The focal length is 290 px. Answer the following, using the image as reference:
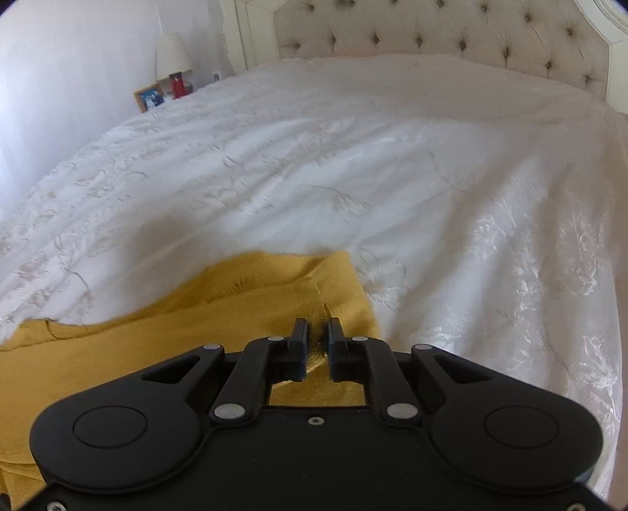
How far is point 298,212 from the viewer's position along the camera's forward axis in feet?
0.881

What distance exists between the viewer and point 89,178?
0.420 metres

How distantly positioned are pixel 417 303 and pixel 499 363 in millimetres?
72

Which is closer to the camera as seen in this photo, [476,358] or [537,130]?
[476,358]

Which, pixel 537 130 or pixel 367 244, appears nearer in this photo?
pixel 367 244

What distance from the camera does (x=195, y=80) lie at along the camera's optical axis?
49.04 inches

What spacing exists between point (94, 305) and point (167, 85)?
1417 millimetres

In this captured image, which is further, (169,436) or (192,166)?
(192,166)

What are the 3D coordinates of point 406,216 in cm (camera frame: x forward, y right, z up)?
(25.5, 8.0, 3.8)

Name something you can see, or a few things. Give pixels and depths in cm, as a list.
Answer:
- tufted headboard (451, 35): 67.3 cm
- red jar (179, 84): 98.6 cm
- lamp (172, 54): 103.7 cm
- garment (235, 314): 19.3 cm

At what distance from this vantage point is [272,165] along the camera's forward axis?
325mm

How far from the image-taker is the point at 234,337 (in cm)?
18.0

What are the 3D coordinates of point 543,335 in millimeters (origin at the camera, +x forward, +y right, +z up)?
(154, 157, -53)

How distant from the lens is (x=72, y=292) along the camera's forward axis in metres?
0.223

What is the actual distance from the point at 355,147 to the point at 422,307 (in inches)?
8.32

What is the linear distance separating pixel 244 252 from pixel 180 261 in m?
0.060

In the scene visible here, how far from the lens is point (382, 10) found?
70.6 cm

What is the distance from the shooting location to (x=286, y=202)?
0.914 ft
